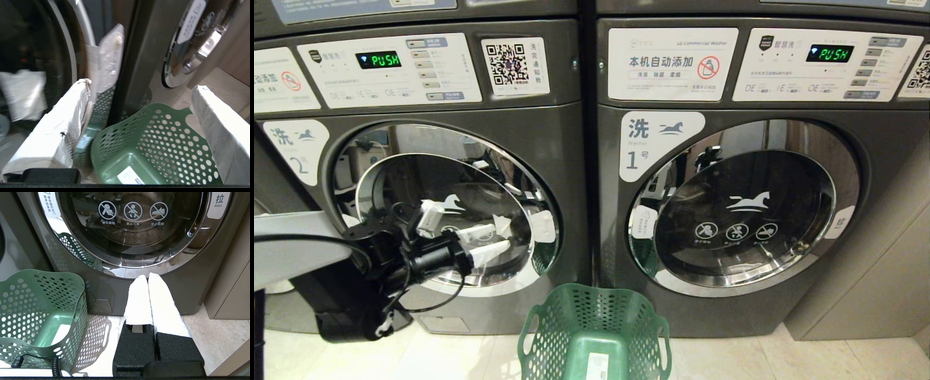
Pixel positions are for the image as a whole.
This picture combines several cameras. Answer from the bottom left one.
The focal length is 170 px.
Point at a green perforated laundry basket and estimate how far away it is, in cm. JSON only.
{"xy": [44, 296], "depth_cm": 79.0}
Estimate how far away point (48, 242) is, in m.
0.585
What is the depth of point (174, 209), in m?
0.483
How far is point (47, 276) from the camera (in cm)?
69.0
